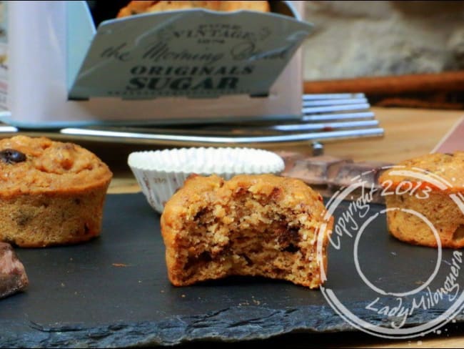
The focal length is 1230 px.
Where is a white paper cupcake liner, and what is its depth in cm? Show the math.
Position in the image: (195, 161)
Edges: (135, 176), (280, 157)
Size in the image = sqrt((280 - 135)^2 + (176 - 157)^2) = 146 px
Actual size ≈ 6.7 cm
Depth = focal length * actual size / size in the image = 1230 * 6.7 / 146 = 56.4 cm
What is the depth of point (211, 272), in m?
0.464
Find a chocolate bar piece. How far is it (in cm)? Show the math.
Position in the image: (335, 174)
Edges: (286, 166), (377, 183)
Size in the image = sqrt((377 - 286)^2 + (183 - 166)^2) = 93 px
Actual size ≈ 4.4 cm
Depth = focal length * actual size / size in the image = 1230 * 4.4 / 93 = 58.2 cm
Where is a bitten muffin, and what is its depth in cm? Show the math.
Position in the image: (246, 230)
Edges: (162, 229), (330, 230)
Size in the image = sqrt((330 - 162)^2 + (230 - 229)^2) = 168 px
Actual size ≈ 6.3 cm
Depth = focal length * actual size / size in the image = 1230 * 6.3 / 168 = 46.1 cm
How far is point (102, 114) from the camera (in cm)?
65.8
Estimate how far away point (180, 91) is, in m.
0.671
